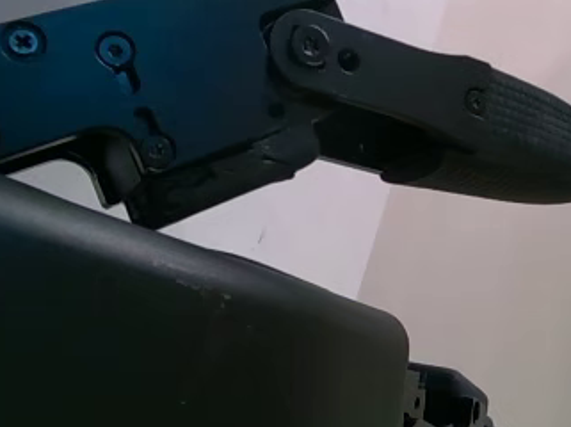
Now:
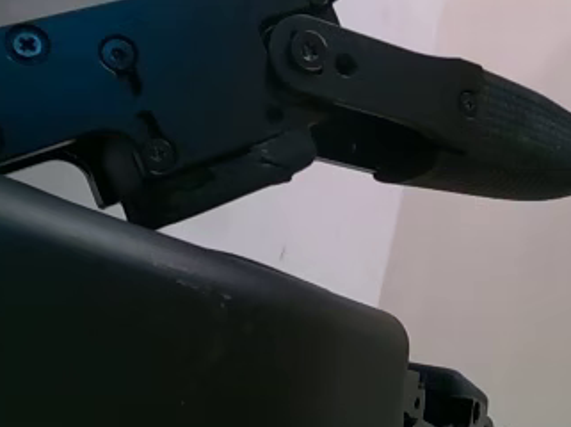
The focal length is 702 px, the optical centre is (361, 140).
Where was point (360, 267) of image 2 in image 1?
[342, 257]
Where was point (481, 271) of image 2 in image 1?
[469, 270]
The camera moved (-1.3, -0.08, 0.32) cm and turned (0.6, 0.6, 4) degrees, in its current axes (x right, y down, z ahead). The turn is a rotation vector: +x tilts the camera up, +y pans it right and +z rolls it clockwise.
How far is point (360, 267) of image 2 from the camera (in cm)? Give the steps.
In image 1: (342, 257)
Lens distortion: small
Corrected for the turn = (342, 257) rotated by (-0.6, -0.6, -4) degrees = (343, 266)
Disparity in x = 343 - 360 = -17 px
Pixels from centre = 343 - 361 = -18 px
Depth = (focal length * move right - pixels from centre * move ahead) / disparity = (702 * (-1.3) - (-18) * 0.32) / (-17) = (-912.6 - (-5.76)) / (-17) = -906.84 / (-17) = 53.3 cm
